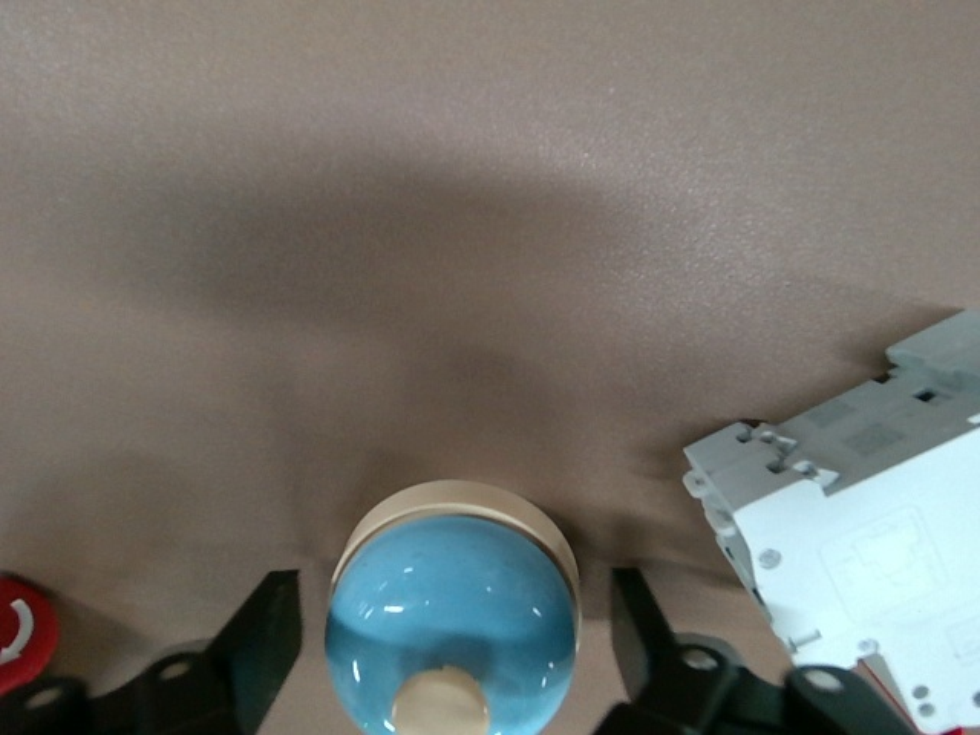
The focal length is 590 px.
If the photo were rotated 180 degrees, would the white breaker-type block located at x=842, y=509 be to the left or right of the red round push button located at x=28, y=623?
left
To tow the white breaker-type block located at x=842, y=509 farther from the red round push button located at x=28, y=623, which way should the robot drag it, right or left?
right
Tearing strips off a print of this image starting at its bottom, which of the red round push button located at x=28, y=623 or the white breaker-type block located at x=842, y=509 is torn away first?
the red round push button
